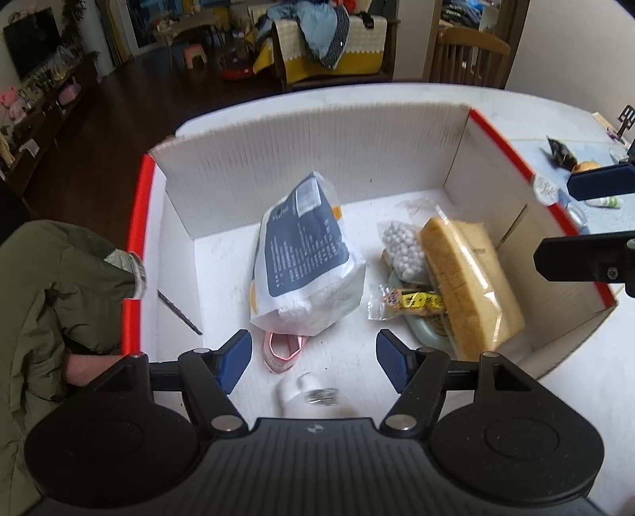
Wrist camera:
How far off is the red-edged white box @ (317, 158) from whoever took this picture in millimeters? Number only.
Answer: 235
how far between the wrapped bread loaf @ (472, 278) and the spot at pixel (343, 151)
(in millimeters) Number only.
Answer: 143
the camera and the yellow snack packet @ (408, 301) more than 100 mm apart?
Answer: Yes
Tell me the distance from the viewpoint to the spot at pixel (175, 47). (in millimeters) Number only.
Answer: 2343
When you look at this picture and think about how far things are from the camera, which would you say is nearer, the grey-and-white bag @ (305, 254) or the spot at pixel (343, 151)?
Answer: grey-and-white bag @ (305, 254)
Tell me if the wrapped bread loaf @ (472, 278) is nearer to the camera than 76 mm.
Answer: No
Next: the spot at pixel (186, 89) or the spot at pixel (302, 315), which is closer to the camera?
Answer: spot at pixel (302, 315)
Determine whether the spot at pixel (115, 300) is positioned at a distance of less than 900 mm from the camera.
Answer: Yes
